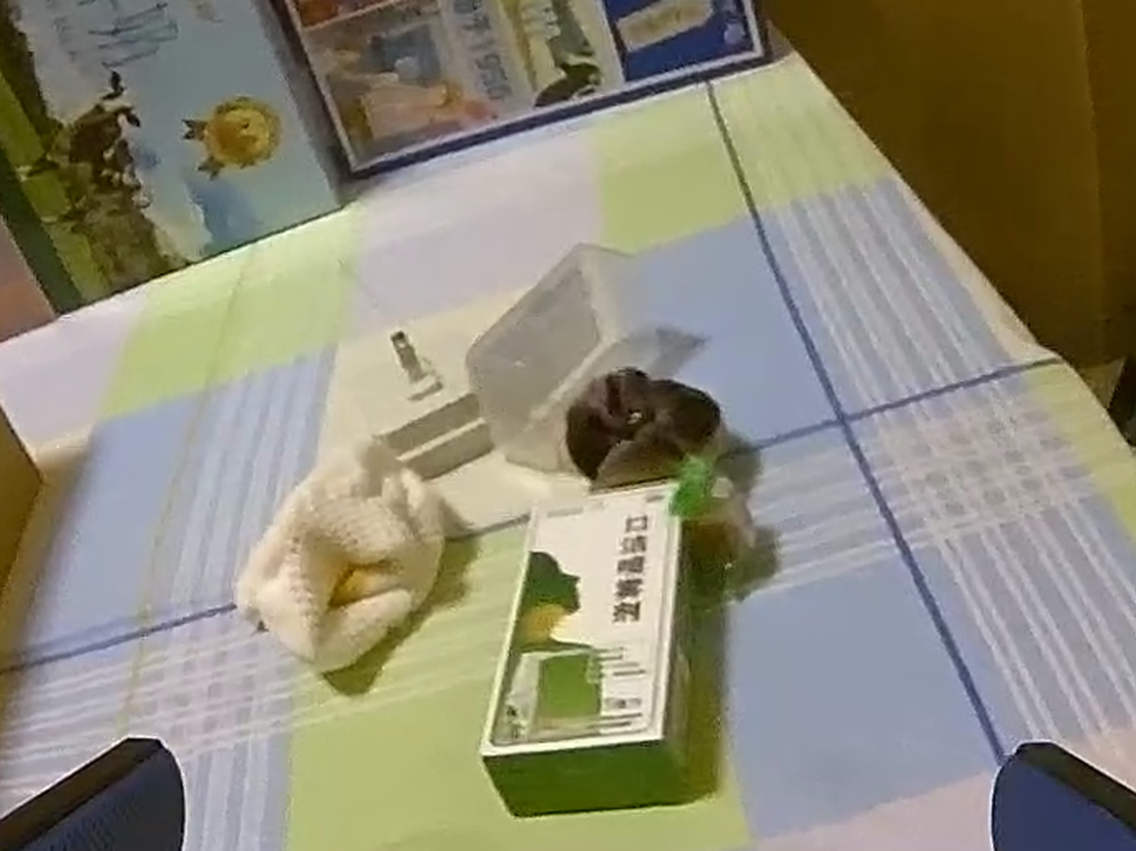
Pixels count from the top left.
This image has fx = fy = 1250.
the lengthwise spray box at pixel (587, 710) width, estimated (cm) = 5.8
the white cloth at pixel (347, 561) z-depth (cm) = 44.8
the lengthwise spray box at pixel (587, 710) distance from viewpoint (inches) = 14.2
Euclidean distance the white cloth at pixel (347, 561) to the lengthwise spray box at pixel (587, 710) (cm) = 12.9
